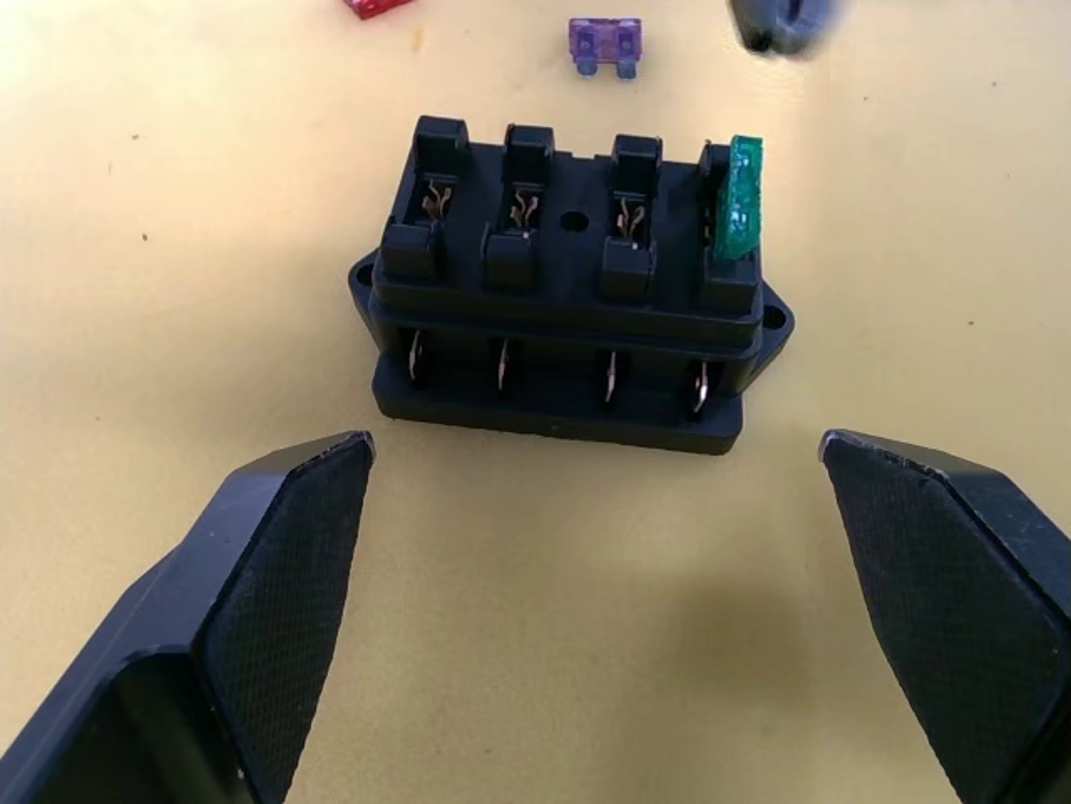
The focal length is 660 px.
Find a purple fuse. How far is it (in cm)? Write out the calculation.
Position in the image: (608, 42)
Endpoints: (569, 47), (640, 49)
Size in the image = √((640 - 569)² + (49 - 47)²) = 71 px
Physical size ≈ 1.7 cm
Distance from the camera = focal length × physical size / size in the image = 660 × 1.7 / 71 = 15.8 cm
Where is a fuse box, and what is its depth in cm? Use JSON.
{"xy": [569, 285], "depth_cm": 10.2}
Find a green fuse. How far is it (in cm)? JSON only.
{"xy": [740, 198], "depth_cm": 9.5}
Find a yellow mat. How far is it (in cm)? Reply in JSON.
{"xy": [203, 252], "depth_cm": 13.4}
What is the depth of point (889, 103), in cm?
15.6
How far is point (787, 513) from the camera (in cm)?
10.8
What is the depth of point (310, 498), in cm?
8.2
